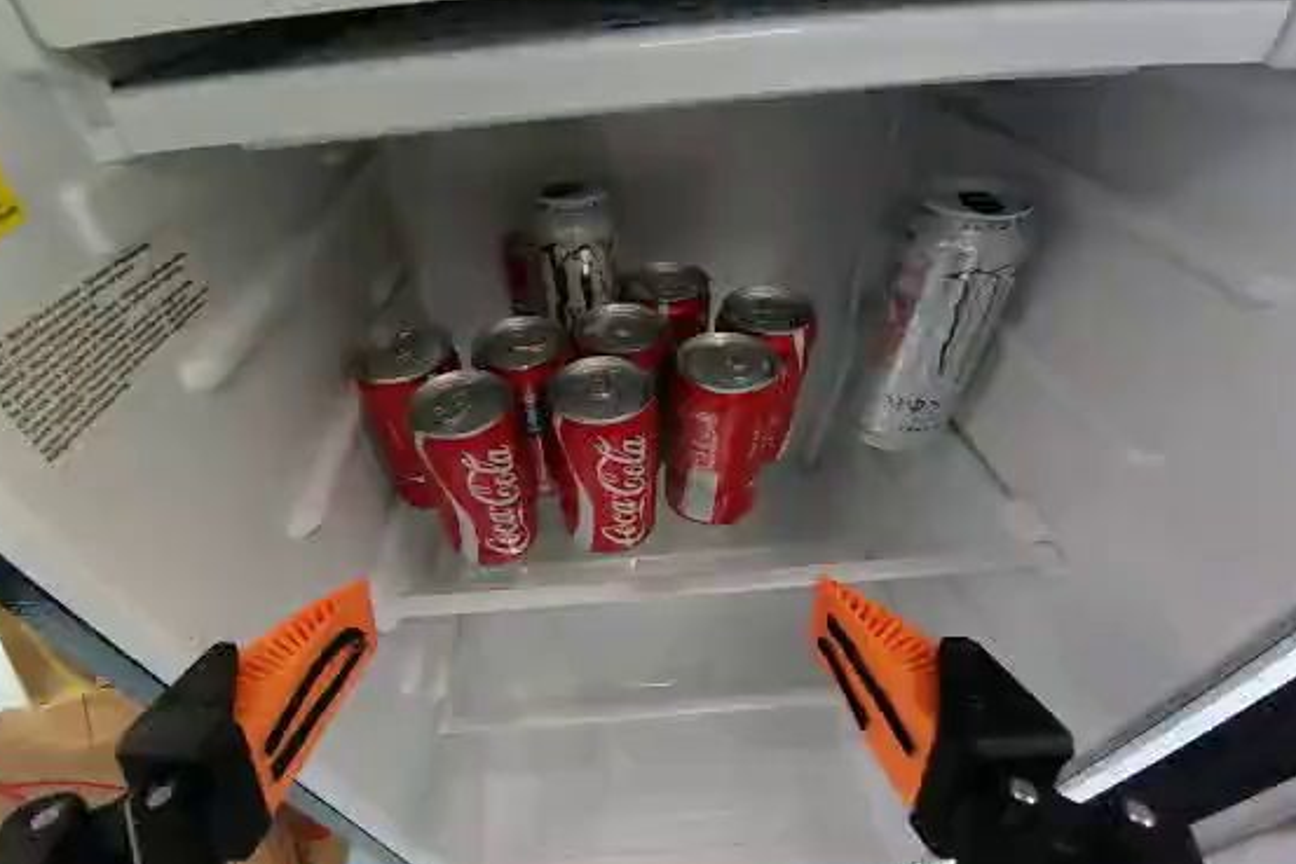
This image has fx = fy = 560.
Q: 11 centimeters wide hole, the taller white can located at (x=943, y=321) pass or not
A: yes
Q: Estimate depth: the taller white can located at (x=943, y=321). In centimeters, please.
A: 30.4 centimeters
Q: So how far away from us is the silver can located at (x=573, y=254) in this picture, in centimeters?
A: 35.1 centimeters
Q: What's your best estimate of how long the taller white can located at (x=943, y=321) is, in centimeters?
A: 15.7 centimeters
